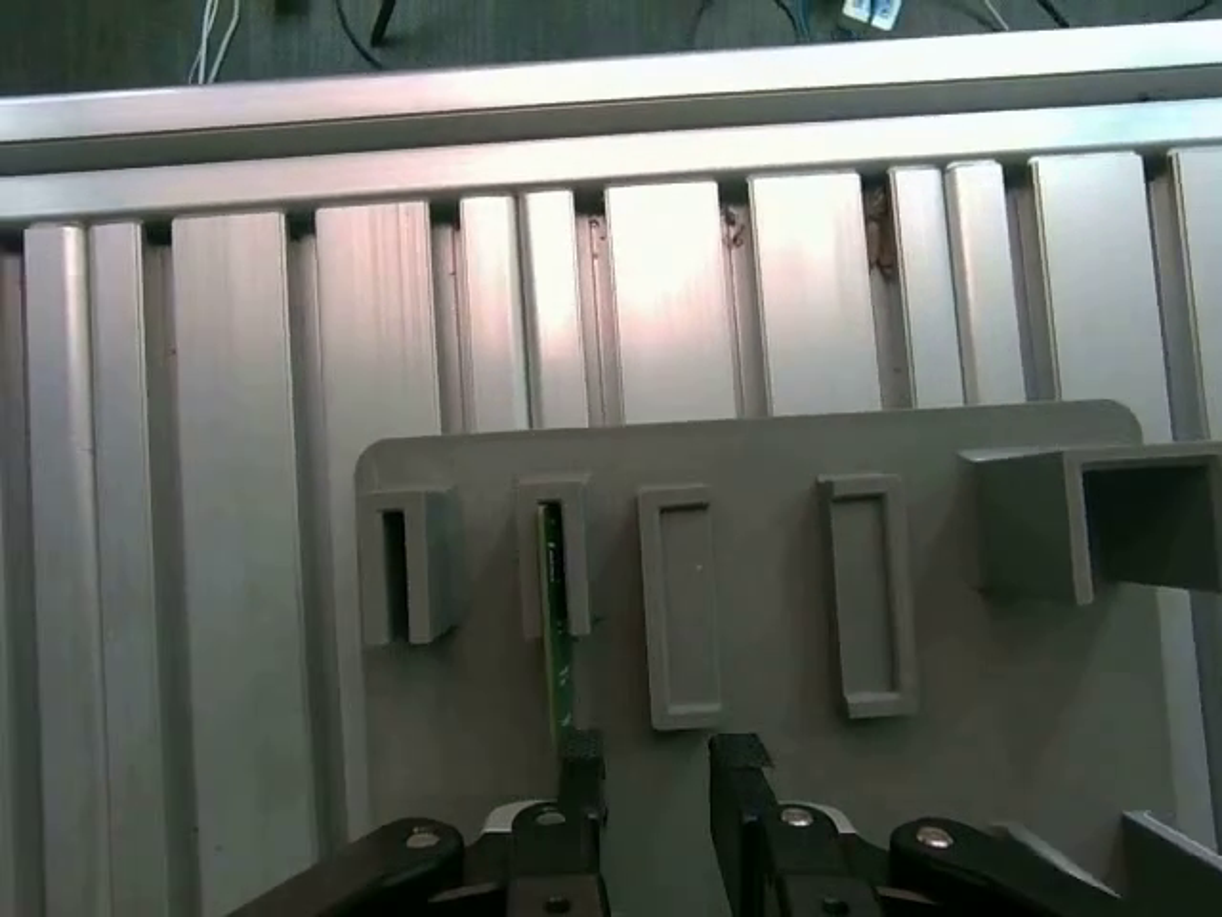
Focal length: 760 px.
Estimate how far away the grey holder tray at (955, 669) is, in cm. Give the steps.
Real size ≈ 20.4 cm
Edges: (367, 686), (1158, 642)
Size in pixels = √((1158 − 367)² + (686 − 642)²) = 792 px
Depth = focal length × real size / size in pixels = 760 × 20.4 / 792 = 19.6 cm
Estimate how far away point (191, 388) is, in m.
0.203
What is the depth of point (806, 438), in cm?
19.3
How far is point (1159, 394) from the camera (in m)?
0.204
